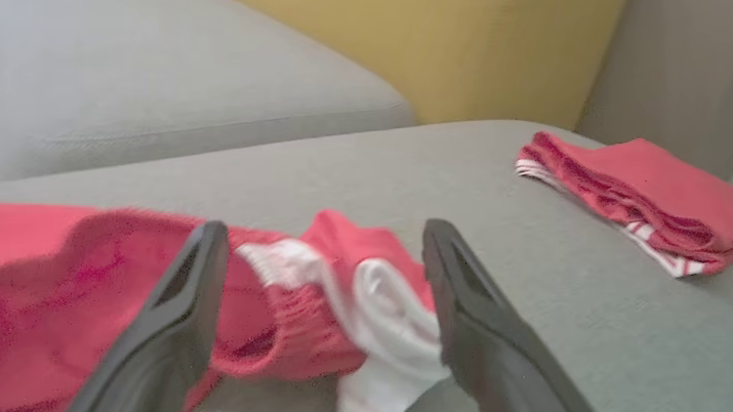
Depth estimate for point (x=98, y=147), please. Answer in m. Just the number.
0.50
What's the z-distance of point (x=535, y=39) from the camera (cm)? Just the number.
74
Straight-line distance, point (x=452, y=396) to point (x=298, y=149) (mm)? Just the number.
269
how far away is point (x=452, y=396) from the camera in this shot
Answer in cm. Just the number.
23
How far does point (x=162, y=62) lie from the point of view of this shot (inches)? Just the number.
25
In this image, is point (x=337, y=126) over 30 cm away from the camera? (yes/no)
yes
